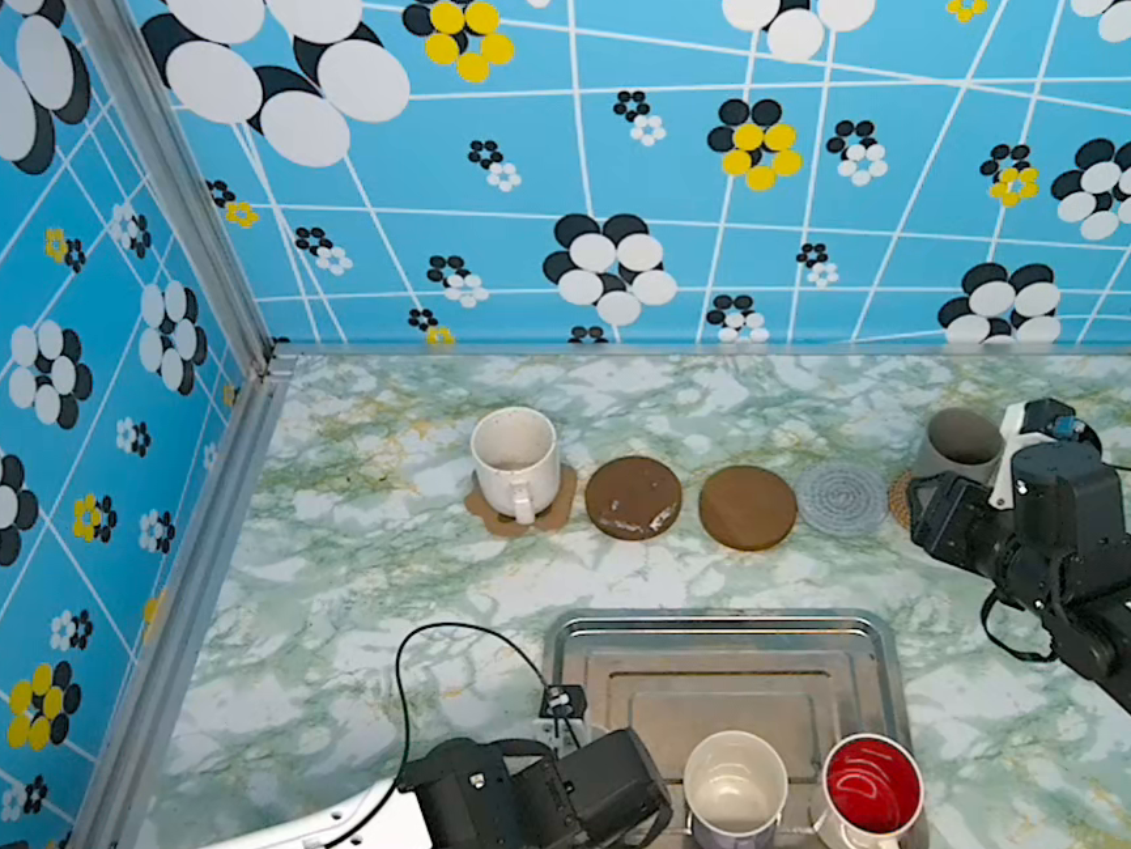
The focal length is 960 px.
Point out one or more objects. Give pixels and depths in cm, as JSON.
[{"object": "red interior white mug", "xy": [874, 785], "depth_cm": 86.0}, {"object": "grey silicone round coaster", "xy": [840, 499], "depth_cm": 107.6}]
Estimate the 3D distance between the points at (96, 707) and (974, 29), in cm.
108.3
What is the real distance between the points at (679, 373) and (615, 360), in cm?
8.6
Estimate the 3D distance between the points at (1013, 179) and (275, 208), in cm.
84.3
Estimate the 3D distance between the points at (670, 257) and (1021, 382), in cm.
46.6
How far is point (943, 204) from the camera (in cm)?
111.0
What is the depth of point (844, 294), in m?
1.215
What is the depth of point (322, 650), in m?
0.973
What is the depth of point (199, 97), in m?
0.982
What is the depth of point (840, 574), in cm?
102.8
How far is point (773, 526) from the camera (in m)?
1.056
